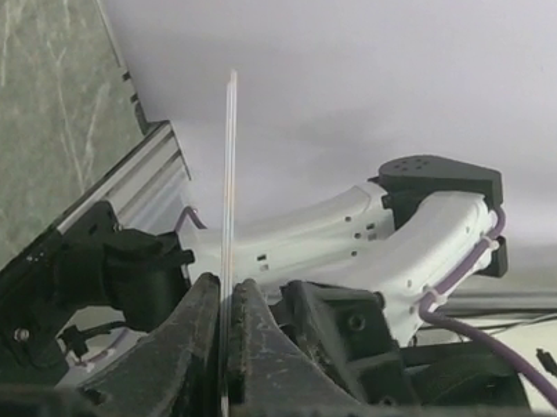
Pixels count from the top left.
Figure out whether pixel column 315, row 83 or pixel column 62, row 147 is nearer the camera.

pixel column 62, row 147

Of the two, pixel column 11, row 113 and pixel column 194, row 49, which is closest to the camera?

pixel column 11, row 113

Please tell me the depth of pixel column 308, row 21 as seen from the camera. Round it.

0.69 m

In this picture, how far from the camera is pixel column 235, row 10? Round it.

0.71 m

Estimate the distance between the camera and pixel column 295, row 217. Round it.

0.55 m

what's the real distance pixel column 315, row 83 to pixel column 295, row 217
Round it.

0.25 m

dist pixel column 11, row 113 to pixel column 62, row 147? Round it.

0.07 m

